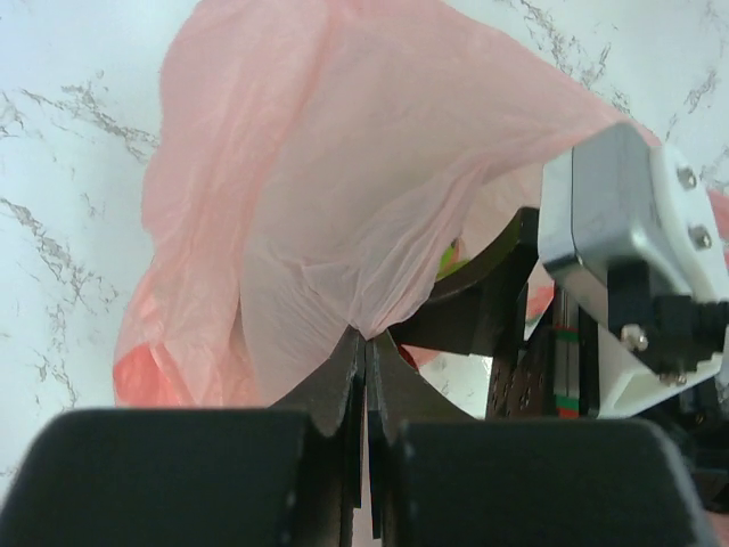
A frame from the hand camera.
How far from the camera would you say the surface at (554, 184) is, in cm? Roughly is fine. 12 centimeters
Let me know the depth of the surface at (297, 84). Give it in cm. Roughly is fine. 27 centimeters
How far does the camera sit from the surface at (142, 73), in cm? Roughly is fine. 33 centimeters
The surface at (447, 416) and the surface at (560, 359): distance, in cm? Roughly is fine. 8 centimeters
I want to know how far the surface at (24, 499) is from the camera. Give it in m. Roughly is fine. 0.03 meters
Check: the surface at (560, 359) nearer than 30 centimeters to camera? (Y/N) Y
